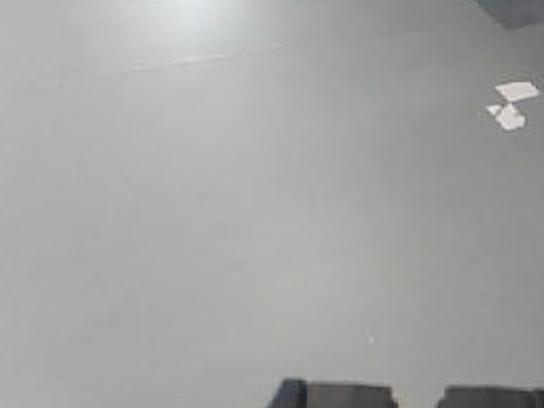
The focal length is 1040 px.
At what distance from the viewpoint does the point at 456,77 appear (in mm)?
1809

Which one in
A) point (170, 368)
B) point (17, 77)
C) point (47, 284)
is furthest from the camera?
point (17, 77)

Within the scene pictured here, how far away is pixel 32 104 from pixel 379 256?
63.7cm

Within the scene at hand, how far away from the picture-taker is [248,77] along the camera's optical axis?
1802 mm

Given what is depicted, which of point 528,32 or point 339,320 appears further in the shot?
point 528,32

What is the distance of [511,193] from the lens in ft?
5.199

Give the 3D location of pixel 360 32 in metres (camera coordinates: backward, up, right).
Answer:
(-1.907, 0.312, 0.161)

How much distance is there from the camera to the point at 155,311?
141.4cm

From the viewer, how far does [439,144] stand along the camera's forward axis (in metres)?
1.672

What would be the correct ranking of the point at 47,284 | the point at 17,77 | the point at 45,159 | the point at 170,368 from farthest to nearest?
1. the point at 17,77
2. the point at 45,159
3. the point at 47,284
4. the point at 170,368

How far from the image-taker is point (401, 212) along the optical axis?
155.6cm

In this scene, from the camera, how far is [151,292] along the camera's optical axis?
4.713 ft

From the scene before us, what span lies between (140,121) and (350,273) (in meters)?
0.463

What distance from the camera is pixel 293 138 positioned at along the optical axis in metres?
1.679

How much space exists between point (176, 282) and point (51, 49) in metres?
0.599

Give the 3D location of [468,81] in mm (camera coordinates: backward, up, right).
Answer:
(-1798, 214, 340)

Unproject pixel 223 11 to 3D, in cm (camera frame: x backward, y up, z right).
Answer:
(-195.0, 35.2, -8.8)

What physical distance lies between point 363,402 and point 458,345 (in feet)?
4.188

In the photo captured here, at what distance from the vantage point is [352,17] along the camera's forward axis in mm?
1944

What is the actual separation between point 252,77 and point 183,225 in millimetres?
376

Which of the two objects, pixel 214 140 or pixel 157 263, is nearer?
pixel 157 263

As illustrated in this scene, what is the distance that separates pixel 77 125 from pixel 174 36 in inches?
11.34

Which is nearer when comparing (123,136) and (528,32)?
(123,136)
